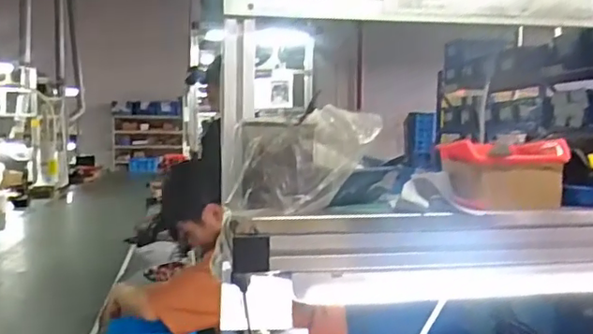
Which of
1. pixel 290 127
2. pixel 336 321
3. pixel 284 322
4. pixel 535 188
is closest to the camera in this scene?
pixel 290 127

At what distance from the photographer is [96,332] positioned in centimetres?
158.9

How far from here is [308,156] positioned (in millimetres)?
652

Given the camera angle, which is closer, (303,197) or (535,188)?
(303,197)

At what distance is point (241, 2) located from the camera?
28.53 inches

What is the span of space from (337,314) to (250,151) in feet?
2.929

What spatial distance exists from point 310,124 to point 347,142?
0.043 m

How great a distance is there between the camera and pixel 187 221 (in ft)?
4.811

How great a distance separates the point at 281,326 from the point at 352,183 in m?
0.217

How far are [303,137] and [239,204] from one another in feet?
0.344

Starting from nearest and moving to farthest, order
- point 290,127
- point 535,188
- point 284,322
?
point 290,127, point 535,188, point 284,322

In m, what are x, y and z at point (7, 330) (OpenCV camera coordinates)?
(-0.785, 0.446, 1.608)

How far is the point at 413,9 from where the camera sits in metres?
0.751

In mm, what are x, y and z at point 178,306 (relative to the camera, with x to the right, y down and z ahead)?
(-293, 347, 1475)

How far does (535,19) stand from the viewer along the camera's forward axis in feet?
2.505

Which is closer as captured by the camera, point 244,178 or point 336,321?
point 244,178

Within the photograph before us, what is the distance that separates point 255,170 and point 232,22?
0.205 meters

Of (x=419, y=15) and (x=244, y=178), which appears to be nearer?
(x=244, y=178)

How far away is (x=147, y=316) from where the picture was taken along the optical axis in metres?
1.453

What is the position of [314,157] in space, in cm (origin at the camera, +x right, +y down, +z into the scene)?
(2.0, -1.0, 66.0)

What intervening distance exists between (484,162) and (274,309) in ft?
1.053

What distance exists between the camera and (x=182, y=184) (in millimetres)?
1459

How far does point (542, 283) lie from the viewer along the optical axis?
1.234 m
